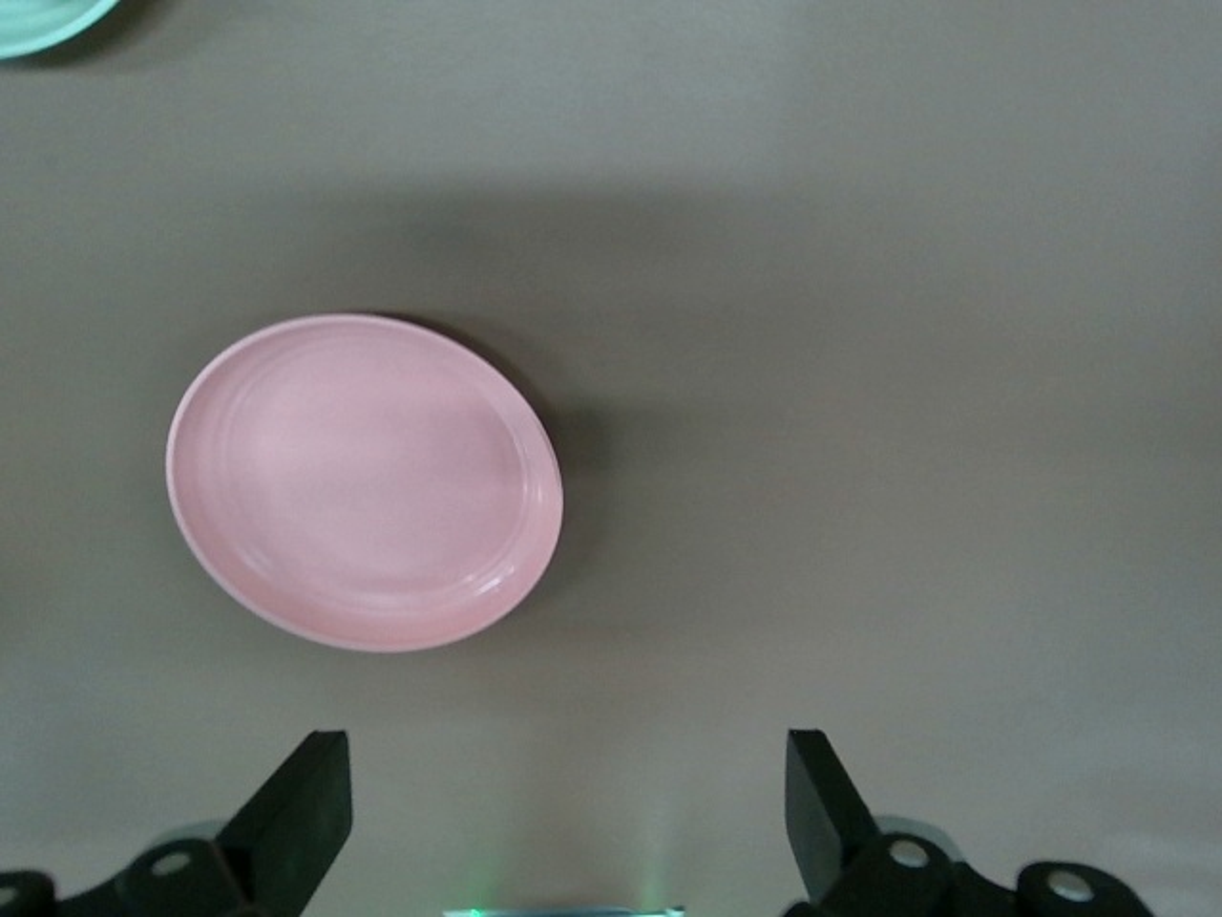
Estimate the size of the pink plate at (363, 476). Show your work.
Real span ~ 19.6 cm
Edges: (168, 483), (560, 483)
Span in the image = 560 - 168 = 392 px
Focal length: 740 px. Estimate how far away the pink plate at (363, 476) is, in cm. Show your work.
Depth = focal length * real span / span in the image = 740 * 19.6 / 392 = 37.0 cm
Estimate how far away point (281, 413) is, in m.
0.38
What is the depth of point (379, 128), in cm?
32.2
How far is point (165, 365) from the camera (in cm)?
36.5
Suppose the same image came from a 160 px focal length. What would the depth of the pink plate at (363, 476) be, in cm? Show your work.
Depth = focal length * real span / span in the image = 160 * 19.6 / 392 = 8.0 cm
